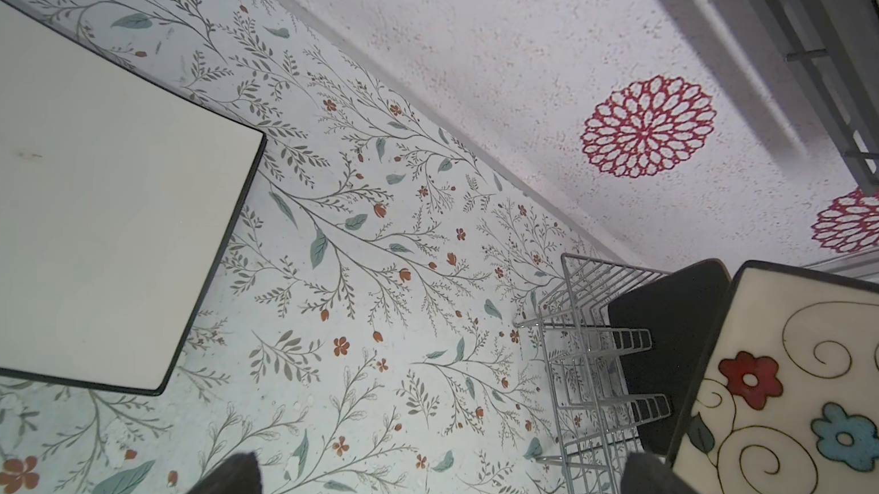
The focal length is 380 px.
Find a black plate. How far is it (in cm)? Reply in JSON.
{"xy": [666, 344], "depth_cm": 50.2}
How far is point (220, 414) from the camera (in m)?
0.288
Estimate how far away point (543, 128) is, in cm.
58.1
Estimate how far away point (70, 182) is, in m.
0.264
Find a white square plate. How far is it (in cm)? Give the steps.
Position in the image: (64, 214)
Edges: (45, 380), (96, 54)
Span in the image = √((96 − 45)² + (380 − 54)²) = 330 px
Actual span ≈ 23.2 cm
Depth = focal length × actual span ÷ span in the image = 380 × 23.2 ÷ 330 = 26.7 cm
